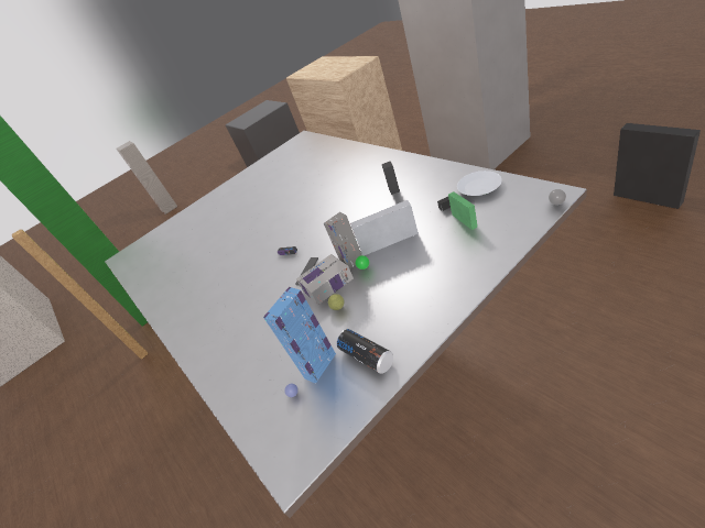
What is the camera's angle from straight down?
around 51 degrees

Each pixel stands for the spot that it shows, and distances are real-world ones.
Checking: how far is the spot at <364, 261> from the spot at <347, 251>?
around 0.05 metres

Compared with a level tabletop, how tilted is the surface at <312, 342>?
around 90 degrees

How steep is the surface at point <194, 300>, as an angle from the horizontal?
around 0 degrees

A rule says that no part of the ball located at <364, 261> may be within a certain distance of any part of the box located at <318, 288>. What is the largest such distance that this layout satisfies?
around 0.03 metres

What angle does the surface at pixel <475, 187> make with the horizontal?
around 0 degrees

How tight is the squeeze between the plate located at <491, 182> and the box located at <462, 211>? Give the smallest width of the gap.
around 0.07 metres

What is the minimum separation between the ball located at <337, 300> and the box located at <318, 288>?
around 0.03 metres

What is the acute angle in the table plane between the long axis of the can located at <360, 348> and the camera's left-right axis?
around 42 degrees

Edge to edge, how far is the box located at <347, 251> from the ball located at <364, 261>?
around 0.01 metres

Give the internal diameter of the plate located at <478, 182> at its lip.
around 0.13 metres

